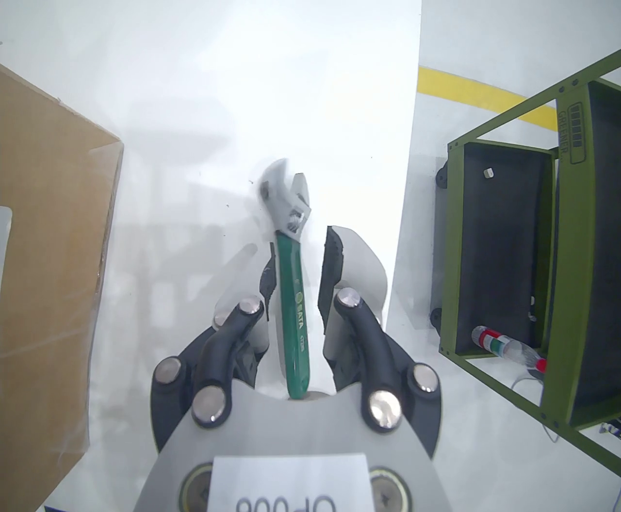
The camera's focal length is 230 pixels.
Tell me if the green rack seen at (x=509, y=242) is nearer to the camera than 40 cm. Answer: no
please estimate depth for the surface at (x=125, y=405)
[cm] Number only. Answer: 16.3
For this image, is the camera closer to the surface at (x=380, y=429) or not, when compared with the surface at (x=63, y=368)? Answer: yes
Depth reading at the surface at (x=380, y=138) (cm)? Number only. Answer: 16.5
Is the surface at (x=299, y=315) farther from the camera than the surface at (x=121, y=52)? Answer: no
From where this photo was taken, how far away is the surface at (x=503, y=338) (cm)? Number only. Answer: 62.0
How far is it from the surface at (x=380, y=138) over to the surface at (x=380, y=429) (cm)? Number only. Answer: 17.0
